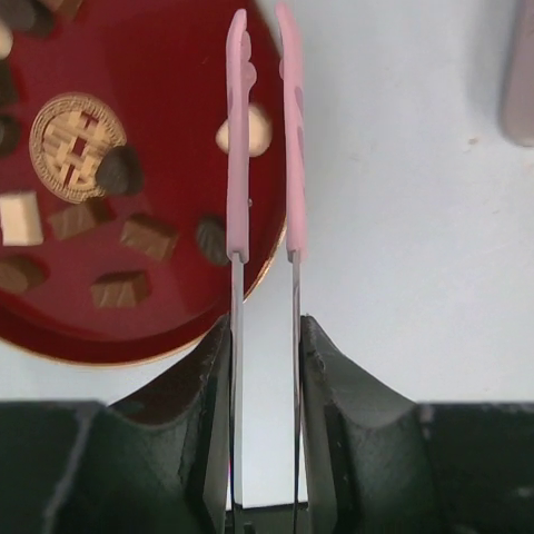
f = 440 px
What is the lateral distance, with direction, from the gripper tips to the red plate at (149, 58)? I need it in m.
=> Left: 0.07 m.
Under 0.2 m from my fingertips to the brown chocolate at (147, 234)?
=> Yes.
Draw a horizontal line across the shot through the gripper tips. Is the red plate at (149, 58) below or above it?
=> Above.
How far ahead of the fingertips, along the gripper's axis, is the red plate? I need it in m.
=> 0.19 m.
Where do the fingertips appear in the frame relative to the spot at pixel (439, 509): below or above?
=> Above.
